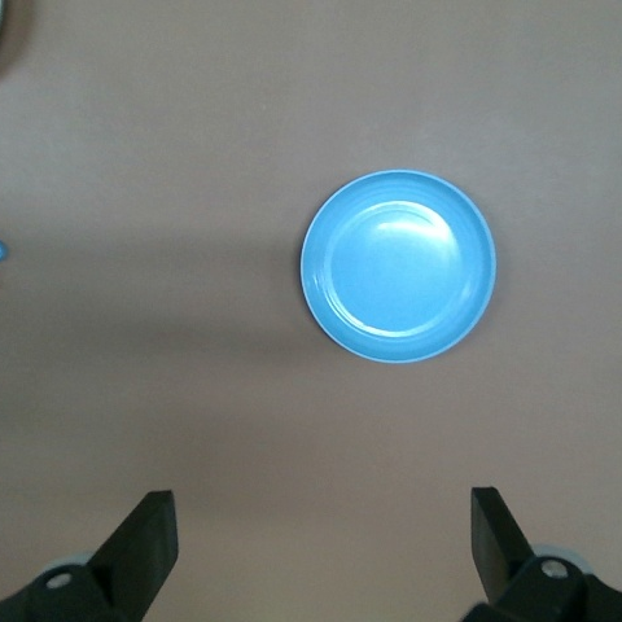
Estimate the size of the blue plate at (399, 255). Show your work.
True size ~ 19.6 cm
Opposite edges: (301, 266), (495, 266)
Size in the image = 495 - 301 = 194 px
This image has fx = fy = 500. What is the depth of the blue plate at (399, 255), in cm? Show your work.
Depth = focal length * true size / size in the image = 500 * 19.6 / 194 = 50.5 cm
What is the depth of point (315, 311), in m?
0.519
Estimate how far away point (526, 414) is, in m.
0.558
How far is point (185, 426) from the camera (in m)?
0.573
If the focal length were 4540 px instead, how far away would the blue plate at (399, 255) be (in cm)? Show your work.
Depth = focal length * true size / size in the image = 4540 * 19.6 / 194 = 458.7 cm
